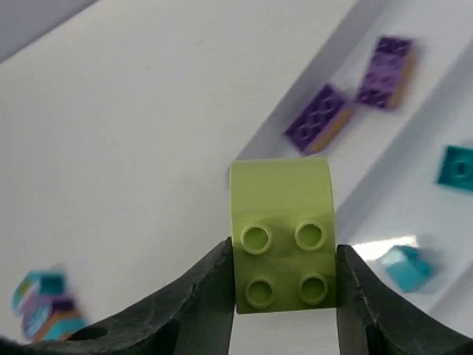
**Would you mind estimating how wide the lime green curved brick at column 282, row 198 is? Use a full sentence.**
The true width of the lime green curved brick at column 282, row 198 is 0.030 meters.

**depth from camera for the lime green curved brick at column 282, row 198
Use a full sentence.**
The distance from the camera to the lime green curved brick at column 282, row 198 is 0.133 meters.

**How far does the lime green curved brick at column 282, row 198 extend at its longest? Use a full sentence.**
The longest side of the lime green curved brick at column 282, row 198 is approximately 0.046 meters.

